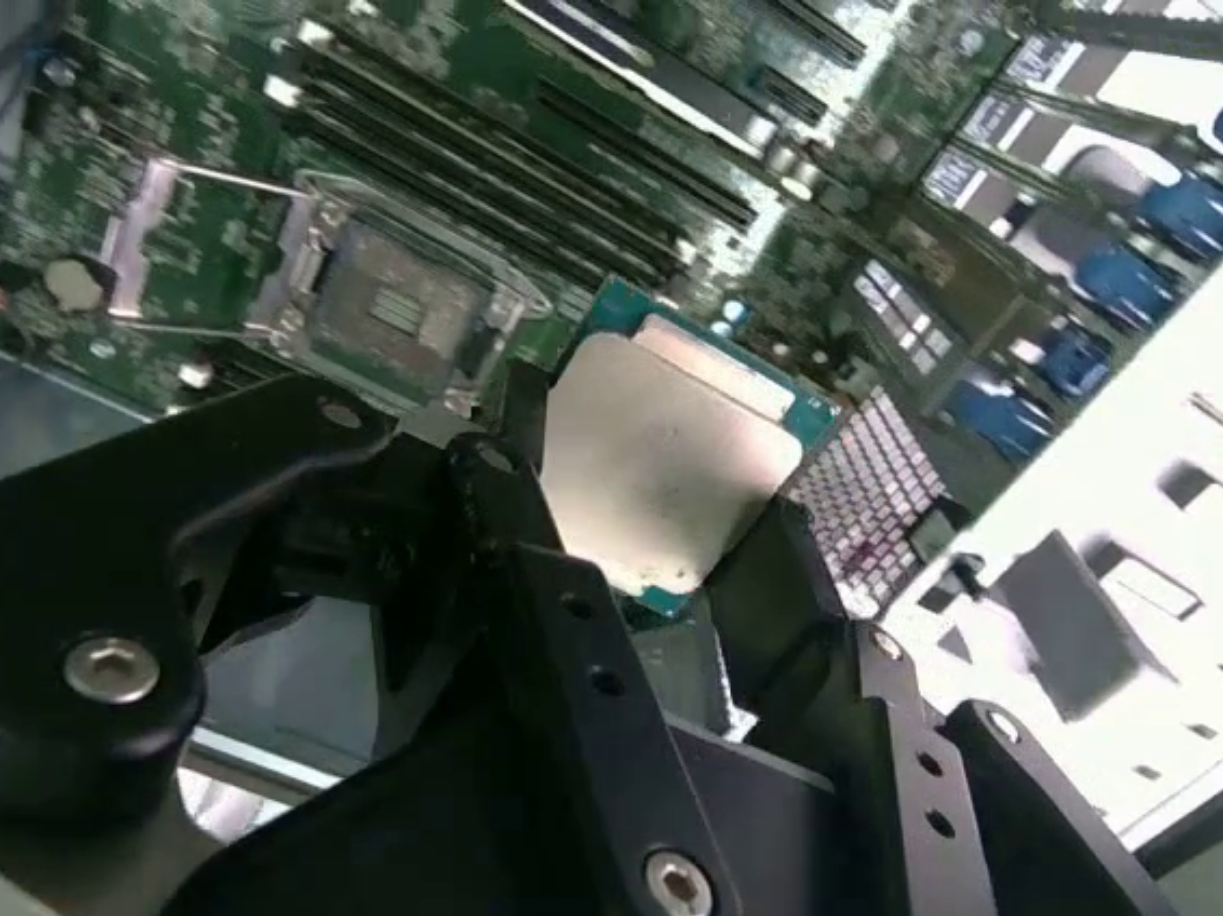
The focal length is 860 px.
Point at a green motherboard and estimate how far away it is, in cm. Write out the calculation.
Position in the image: (681, 167)
Opposite edges: (11, 207), (893, 207)
Size in pixels = 893 - 11 = 882 px
True size ≈ 32.6 cm
Distance = focal length · true size / size in pixels = 860 · 32.6 / 882 = 31.8 cm
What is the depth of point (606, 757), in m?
0.07
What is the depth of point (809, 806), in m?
0.09
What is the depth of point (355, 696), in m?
0.30
